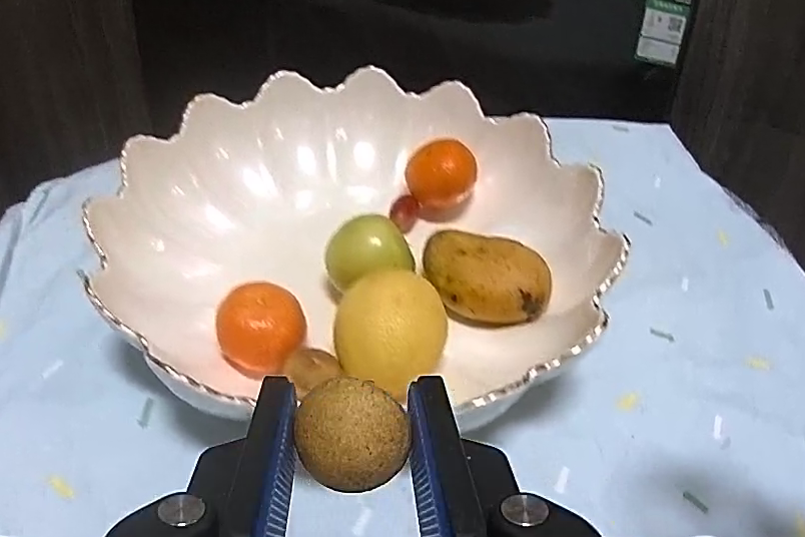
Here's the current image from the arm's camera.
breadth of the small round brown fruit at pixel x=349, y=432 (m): 0.022
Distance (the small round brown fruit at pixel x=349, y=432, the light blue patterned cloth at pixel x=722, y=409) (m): 0.276
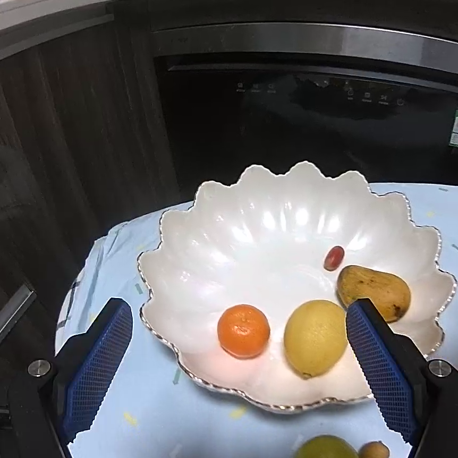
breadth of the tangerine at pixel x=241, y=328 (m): 0.044
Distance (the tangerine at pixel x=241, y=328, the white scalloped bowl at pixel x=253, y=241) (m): 0.131
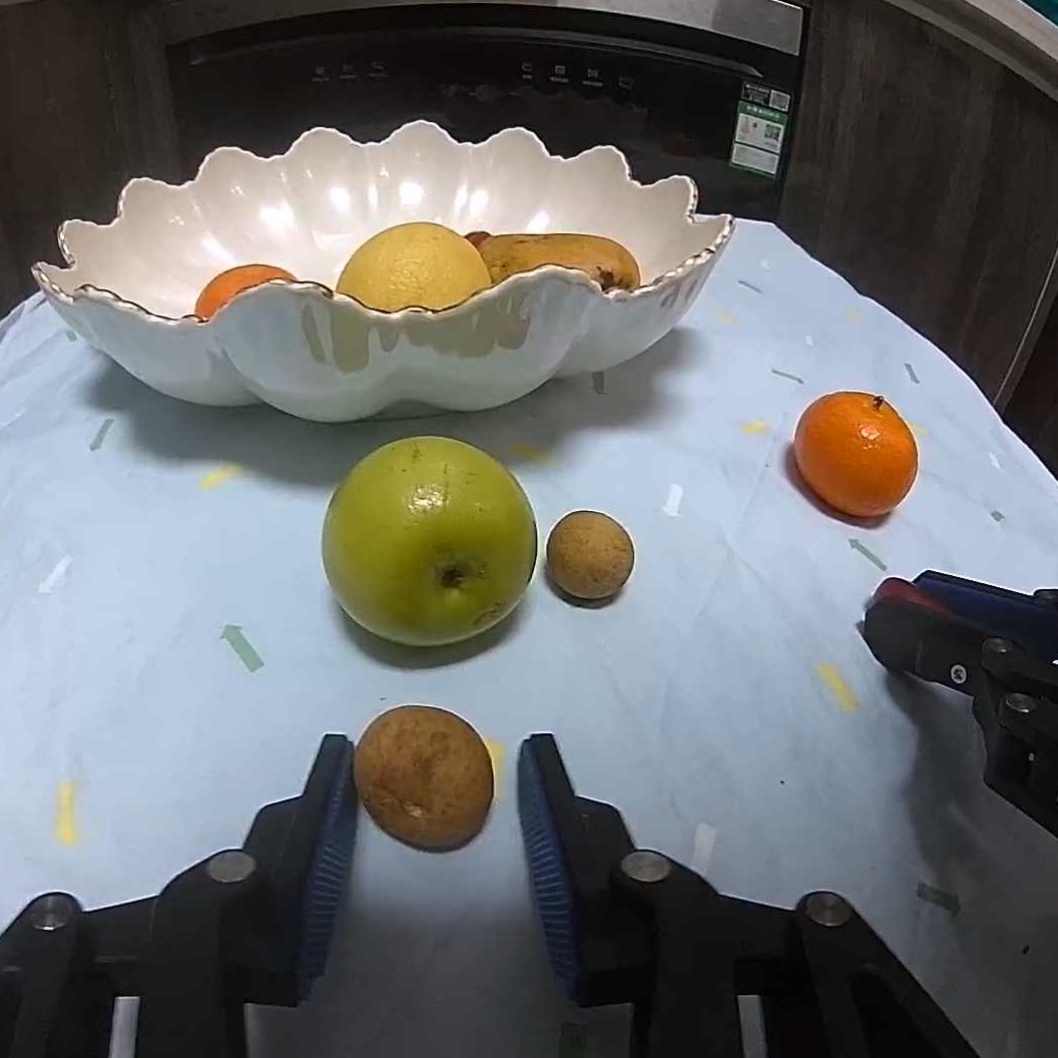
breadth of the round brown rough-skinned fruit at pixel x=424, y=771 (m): 0.025
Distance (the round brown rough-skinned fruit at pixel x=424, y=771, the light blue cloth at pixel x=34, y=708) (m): 0.104
